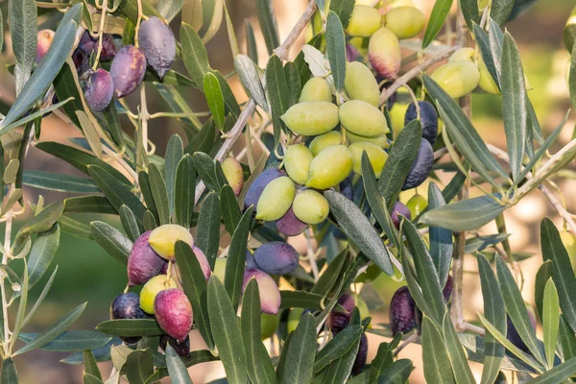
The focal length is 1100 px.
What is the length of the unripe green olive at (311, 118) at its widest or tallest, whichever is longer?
~0.8in
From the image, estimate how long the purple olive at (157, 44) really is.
~1.0in
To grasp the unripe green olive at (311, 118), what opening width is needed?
~0.5in
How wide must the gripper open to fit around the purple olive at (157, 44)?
~0.6in
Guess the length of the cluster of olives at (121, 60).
~2.3in
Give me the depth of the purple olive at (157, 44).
~18.0in
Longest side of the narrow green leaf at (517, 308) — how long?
~1.7in
